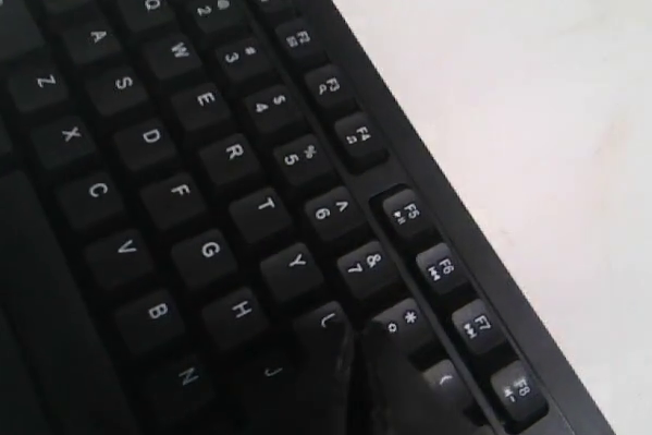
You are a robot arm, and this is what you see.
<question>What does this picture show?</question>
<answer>A close-up, tilted view of a black computer keyboard with white lettering on a pale surface, with dark gripper tips at the bottom.</answer>
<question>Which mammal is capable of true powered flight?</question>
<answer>The bat is the only mammal capable of true powered flight.</answer>
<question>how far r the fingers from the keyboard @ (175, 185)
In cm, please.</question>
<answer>7.6</answer>
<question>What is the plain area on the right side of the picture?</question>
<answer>A pale, whitish surface</answer>
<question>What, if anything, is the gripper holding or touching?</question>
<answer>It doesn't appear to be holding anything, and its dark tips are over the keys, though whether they touch them is unclear.</answer>
